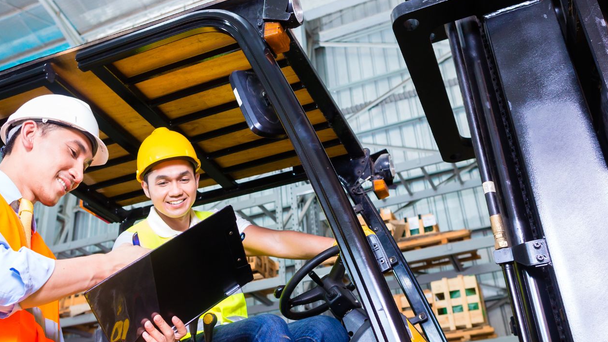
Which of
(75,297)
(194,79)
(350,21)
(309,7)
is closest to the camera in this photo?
(194,79)

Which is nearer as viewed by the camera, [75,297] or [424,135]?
[75,297]

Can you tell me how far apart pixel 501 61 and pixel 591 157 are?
476mm

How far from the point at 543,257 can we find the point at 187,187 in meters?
1.83

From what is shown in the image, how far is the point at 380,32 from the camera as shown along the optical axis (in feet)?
51.2

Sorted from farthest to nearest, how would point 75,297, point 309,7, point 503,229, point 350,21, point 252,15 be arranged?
point 350,21
point 309,7
point 75,297
point 252,15
point 503,229

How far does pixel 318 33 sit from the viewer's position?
50.8ft

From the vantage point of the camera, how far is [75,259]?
2091 millimetres

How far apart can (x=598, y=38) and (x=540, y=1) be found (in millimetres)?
486

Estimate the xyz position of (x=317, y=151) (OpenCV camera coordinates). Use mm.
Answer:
(46, -66, 2139)

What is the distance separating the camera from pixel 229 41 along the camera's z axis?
274 cm

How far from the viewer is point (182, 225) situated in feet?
10.7

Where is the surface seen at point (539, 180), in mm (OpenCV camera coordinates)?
(746, 30, 2022)

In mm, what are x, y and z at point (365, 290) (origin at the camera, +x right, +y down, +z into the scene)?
(188, 369, 1933)

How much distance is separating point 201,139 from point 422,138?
11.4 m

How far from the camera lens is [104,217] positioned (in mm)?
3781

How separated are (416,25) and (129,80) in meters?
1.35

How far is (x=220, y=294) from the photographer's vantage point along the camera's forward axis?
248cm

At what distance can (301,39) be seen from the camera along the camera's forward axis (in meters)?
14.2

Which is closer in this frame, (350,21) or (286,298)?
(286,298)

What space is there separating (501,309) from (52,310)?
11415 millimetres

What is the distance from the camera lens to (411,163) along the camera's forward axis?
34.4 feet

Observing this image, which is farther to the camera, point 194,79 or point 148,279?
point 194,79
